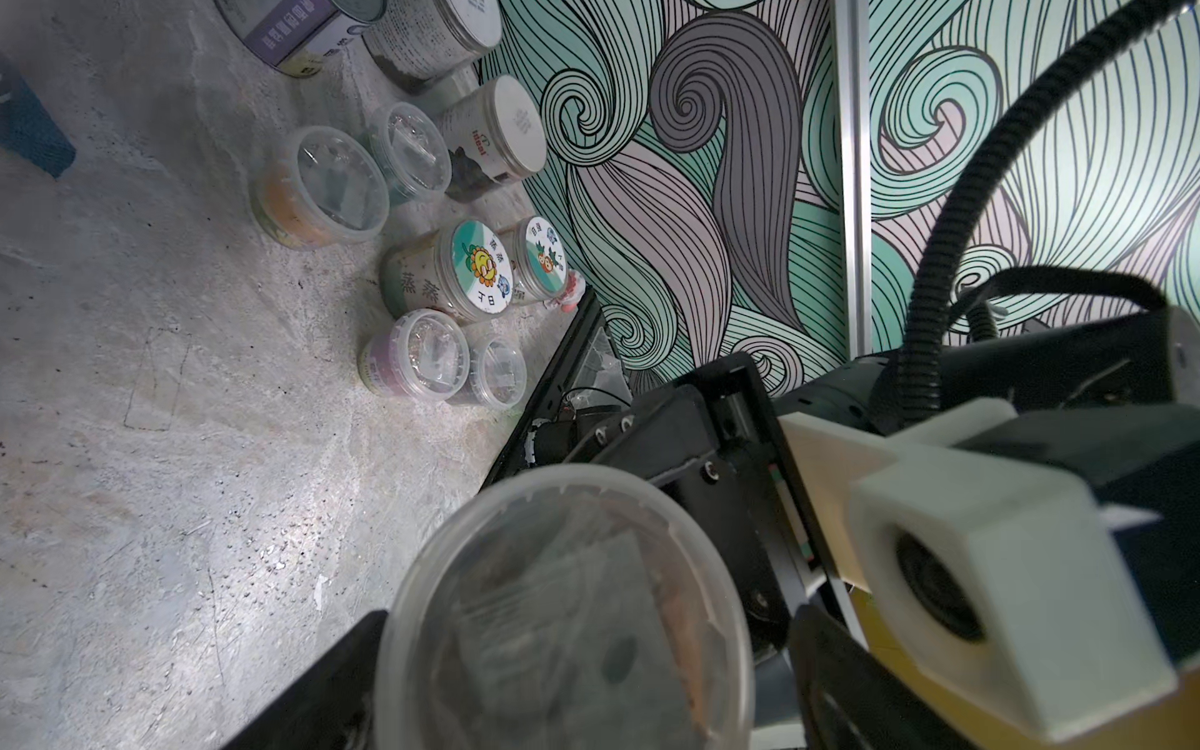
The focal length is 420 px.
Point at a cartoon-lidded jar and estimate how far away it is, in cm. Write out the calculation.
Pixel: (452, 272)
Endpoints: (386, 303), (509, 258)
Apparent size = sqrt((509 - 386)^2 + (303 - 258)^2) = 131 px
Real size: about 11.4 cm
Distance from the camera = focal length * real size / apparent size = 420 * 11.4 / 131 = 36.5 cm
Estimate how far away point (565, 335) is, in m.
0.629
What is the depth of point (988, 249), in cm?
54.9
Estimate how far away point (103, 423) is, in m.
0.217
